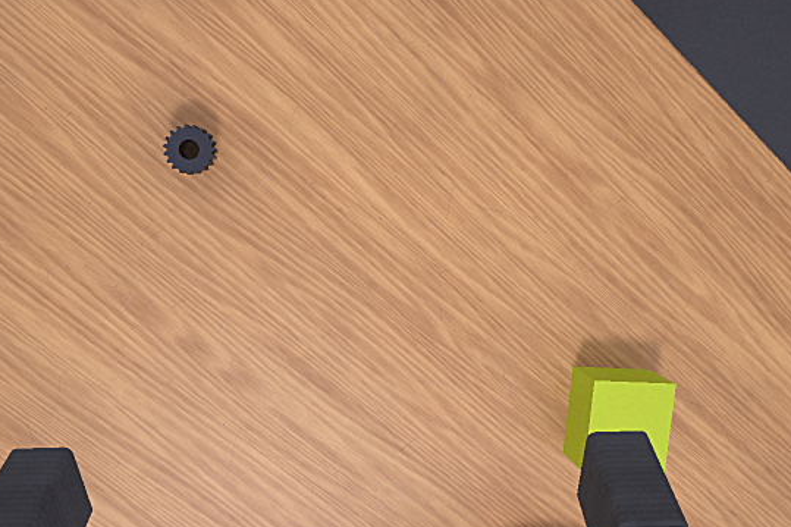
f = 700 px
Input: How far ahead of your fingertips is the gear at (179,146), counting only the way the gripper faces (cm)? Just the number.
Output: 25.4
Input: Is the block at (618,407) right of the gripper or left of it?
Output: right
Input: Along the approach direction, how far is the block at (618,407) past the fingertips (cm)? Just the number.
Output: 21.5
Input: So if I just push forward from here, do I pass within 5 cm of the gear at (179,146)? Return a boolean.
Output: False
